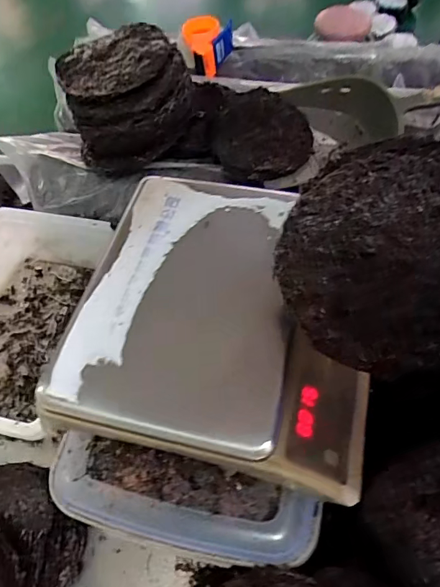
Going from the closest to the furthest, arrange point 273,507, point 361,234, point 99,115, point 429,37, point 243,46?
1. point 361,234
2. point 273,507
3. point 99,115
4. point 243,46
5. point 429,37

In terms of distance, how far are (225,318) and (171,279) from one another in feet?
0.254

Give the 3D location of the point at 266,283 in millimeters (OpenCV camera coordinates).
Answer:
(51, -10, 493)

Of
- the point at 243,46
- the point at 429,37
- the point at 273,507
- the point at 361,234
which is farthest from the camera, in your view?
the point at 429,37

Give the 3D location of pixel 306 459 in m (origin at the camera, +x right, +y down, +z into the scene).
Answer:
(0.083, 0.159, 0.435)

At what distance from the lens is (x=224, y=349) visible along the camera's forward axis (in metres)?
0.460

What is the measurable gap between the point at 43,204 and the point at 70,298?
171mm

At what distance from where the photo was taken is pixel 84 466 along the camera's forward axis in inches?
19.83

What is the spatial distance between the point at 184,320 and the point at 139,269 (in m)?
0.085

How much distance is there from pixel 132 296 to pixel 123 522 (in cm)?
23.7

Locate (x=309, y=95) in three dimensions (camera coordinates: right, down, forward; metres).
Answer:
(0.157, -0.349, 0.798)

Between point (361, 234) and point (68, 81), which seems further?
point (68, 81)

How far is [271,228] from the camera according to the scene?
1.740 feet

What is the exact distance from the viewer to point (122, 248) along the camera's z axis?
52.2 centimetres

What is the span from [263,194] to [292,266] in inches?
6.89

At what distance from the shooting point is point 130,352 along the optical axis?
450 mm

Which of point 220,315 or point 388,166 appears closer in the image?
point 388,166

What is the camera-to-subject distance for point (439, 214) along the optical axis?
1.352 ft

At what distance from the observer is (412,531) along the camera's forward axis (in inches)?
20.01

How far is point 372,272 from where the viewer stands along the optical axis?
405 millimetres

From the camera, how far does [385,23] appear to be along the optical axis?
7.601 ft

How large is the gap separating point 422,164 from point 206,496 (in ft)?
1.309

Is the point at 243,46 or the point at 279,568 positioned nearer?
the point at 279,568
